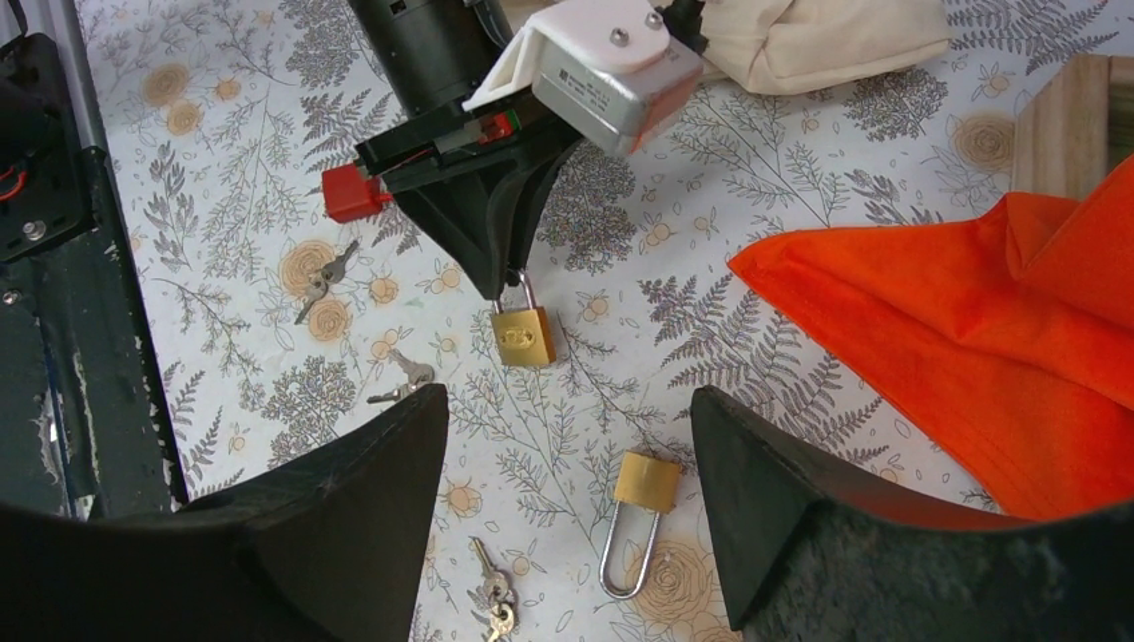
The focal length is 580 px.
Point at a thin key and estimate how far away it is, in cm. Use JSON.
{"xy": [494, 587], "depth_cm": 30.0}
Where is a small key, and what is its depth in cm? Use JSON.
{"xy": [332, 273], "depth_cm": 37.1}
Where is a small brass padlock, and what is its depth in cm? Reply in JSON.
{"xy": [522, 328], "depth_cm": 31.4}
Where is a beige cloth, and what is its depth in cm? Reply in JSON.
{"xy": [789, 46], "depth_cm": 32.7}
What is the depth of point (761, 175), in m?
0.35
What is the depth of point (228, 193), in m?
0.40
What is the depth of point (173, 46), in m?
0.45
